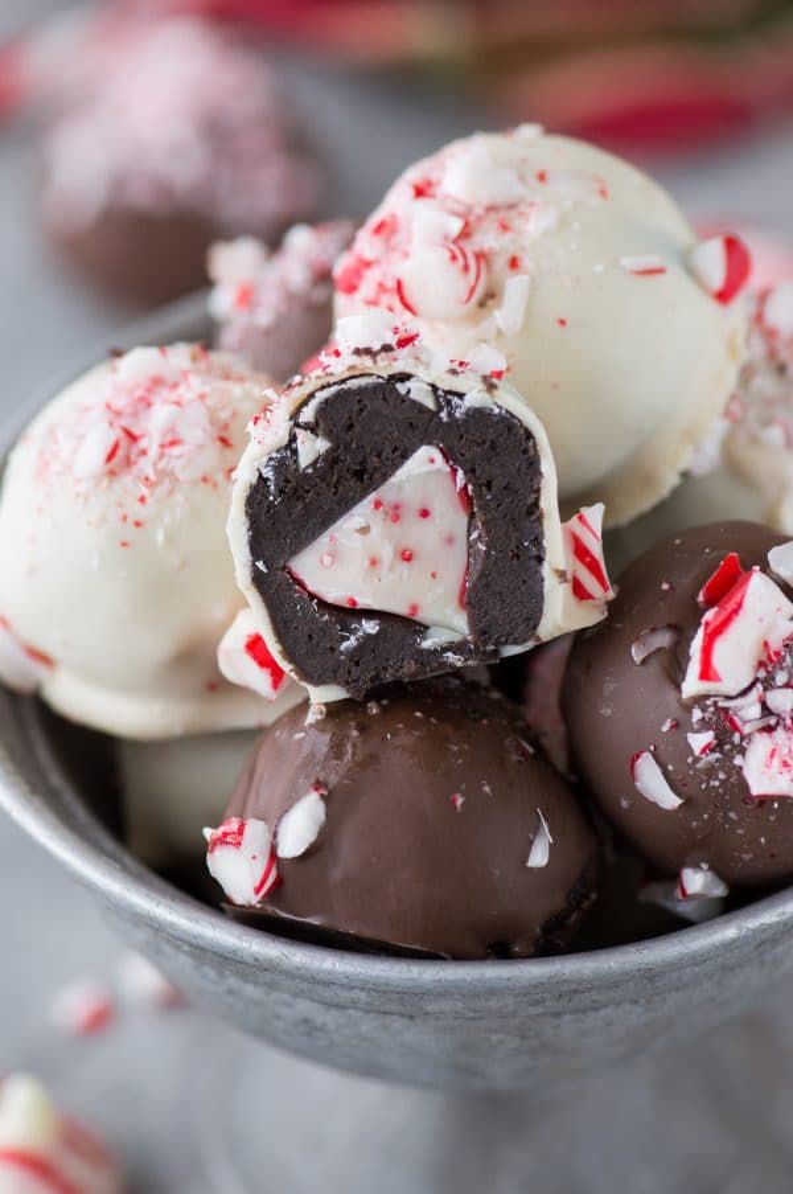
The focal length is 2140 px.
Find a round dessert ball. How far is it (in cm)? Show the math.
Position in the image: (566, 300)
Edges: (407, 169), (713, 419)
Span in the image = sqrt((713 - 407)^2 + (419 - 169)^2) = 395 px
True span ≈ 3.9 cm
Distance from the camera = focal length * true span / span in the image = 2140 * 3.9 / 395 = 21.1 cm
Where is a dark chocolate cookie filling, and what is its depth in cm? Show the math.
Position in the image: (354, 475)
Edges: (294, 665), (494, 406)
Span in the image = sqrt((494 - 294)^2 + (665 - 406)^2) = 327 px
True span ≈ 2.8 cm
Distance from the camera = focal length * true span / span in the image = 2140 * 2.8 / 327 = 18.3 cm
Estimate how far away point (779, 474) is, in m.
0.218
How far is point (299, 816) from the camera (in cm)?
19.0
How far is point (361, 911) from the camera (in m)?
0.189
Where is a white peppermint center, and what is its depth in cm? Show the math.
Position in the image: (398, 548)
Edges: (328, 603), (468, 493)
Span in the image = sqrt((468 - 328)^2 + (603 - 493)^2) = 178 px
True span ≈ 1.6 cm
Distance from the camera = focal length * true span / span in the image = 2140 * 1.6 / 178 = 19.2 cm
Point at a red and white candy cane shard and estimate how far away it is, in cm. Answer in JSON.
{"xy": [587, 556], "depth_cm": 19.2}
